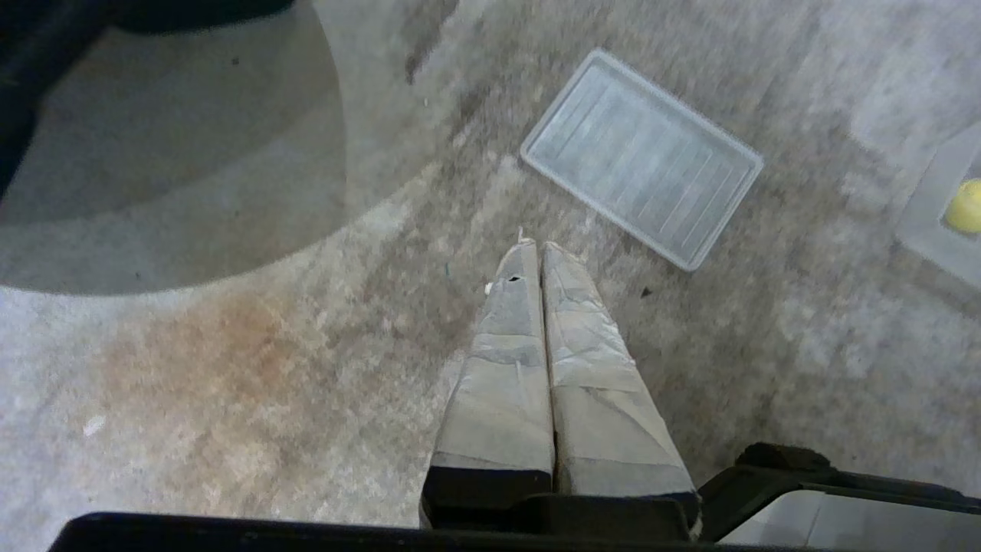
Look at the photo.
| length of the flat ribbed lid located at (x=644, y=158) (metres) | 0.274 |
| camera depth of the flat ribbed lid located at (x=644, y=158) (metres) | 0.641 |
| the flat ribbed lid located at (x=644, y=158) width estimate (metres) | 0.188 |
